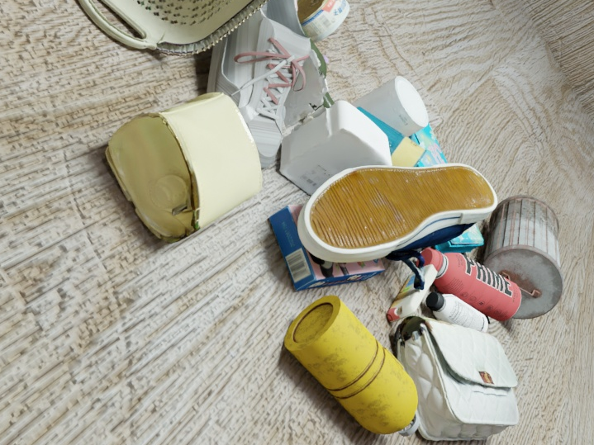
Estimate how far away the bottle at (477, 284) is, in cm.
107.9
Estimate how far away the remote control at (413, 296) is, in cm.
96.4
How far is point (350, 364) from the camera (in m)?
0.723
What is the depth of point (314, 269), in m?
0.842
